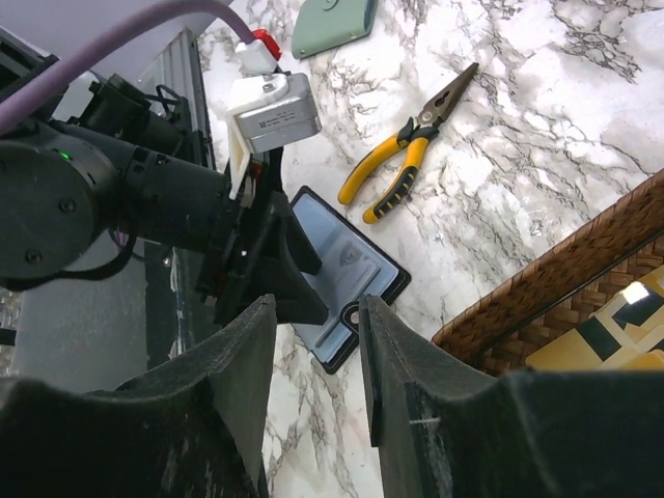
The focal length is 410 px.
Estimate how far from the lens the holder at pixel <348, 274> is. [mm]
347
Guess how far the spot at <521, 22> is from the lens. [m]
0.333
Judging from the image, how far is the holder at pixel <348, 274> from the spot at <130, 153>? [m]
0.187
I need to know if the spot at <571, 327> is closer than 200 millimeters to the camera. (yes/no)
no
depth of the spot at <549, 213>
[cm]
27.3
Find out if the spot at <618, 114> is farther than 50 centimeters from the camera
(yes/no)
no
